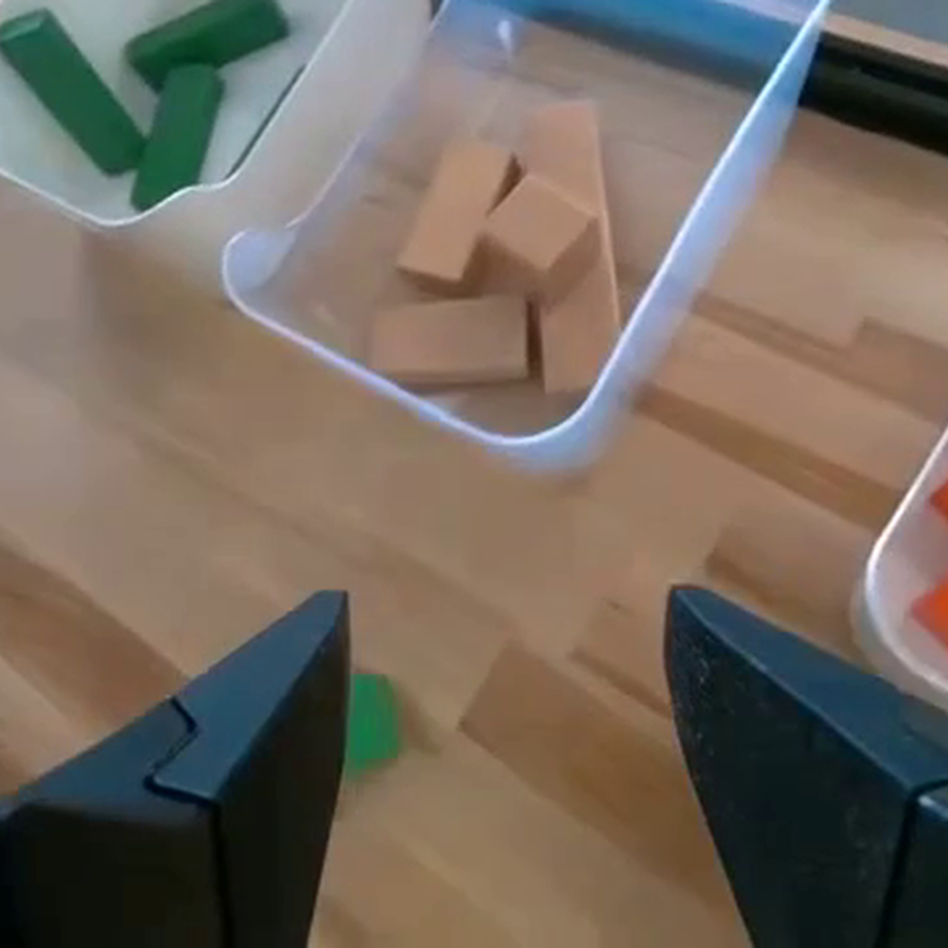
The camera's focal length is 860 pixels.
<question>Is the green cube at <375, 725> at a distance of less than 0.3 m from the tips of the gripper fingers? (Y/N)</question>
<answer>Y</answer>
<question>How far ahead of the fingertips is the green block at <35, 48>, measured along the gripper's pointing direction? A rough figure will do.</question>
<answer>30 cm</answer>
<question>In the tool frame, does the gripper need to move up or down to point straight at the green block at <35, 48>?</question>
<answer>up</answer>
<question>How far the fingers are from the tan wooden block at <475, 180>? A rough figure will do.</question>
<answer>28 cm</answer>
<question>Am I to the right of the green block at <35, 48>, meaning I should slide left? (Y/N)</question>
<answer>Y</answer>
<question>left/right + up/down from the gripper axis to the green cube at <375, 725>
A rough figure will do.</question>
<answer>3 cm to the left, 14 cm down</answer>
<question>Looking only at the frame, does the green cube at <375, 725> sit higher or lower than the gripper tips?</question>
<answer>lower</answer>
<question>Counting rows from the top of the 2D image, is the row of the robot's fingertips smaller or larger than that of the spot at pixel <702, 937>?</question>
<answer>smaller</answer>
